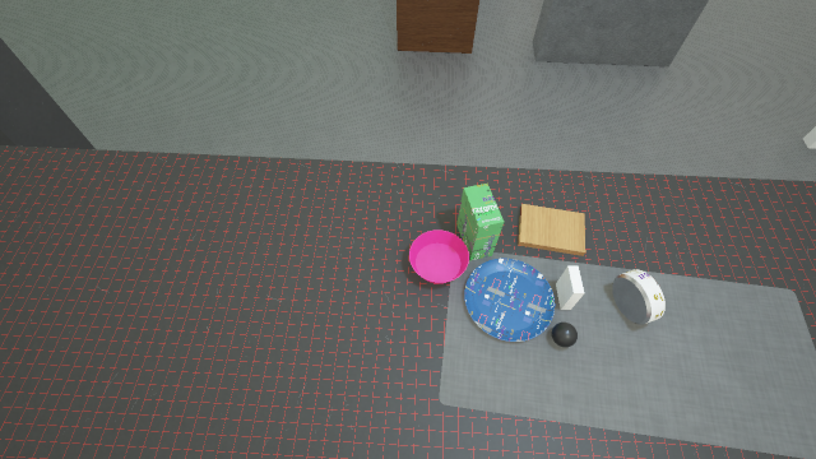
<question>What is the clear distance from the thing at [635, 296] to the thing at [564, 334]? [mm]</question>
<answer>98mm.</answer>
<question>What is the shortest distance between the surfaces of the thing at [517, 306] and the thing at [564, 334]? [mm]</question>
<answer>8mm.</answer>
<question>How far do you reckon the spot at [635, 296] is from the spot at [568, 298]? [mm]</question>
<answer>102mm.</answer>
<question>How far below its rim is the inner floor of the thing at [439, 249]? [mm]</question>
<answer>27mm.</answer>
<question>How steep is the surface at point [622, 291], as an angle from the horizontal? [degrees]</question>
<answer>90 deg.</answer>
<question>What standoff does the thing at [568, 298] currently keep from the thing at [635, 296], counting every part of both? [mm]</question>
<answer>68mm.</answer>
